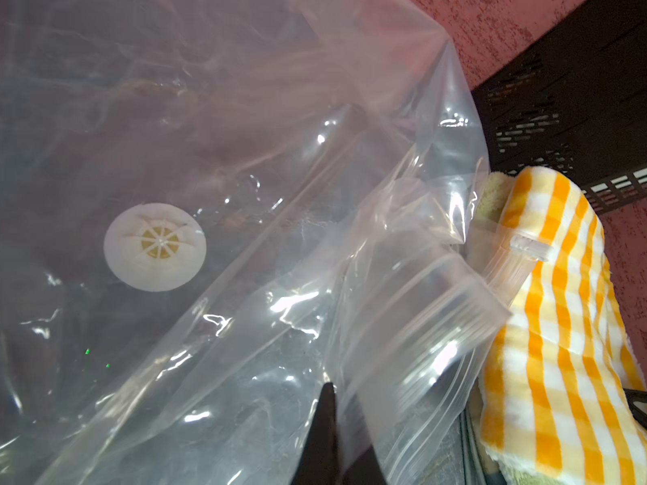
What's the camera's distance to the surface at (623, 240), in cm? around 56.8cm
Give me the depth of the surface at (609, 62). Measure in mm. around 339mm
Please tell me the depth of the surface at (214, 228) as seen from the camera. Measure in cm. around 20.6cm
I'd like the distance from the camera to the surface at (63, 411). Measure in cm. around 14.3cm
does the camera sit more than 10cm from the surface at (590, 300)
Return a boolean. true
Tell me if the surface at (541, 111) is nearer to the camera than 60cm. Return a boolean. true
